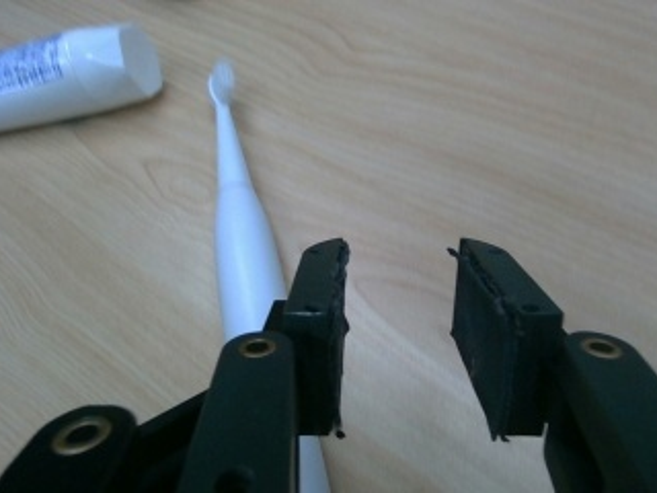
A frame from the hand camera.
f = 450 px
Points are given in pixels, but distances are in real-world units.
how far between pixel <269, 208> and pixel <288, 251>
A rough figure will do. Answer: Around 1 in.
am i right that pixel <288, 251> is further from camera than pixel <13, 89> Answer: No.
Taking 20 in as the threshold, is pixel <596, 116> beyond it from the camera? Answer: No.
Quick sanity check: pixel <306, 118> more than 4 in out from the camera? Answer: Yes.
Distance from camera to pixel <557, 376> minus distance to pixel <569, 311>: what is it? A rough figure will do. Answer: Around -4 in.
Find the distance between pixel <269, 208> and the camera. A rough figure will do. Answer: Around 8 in.
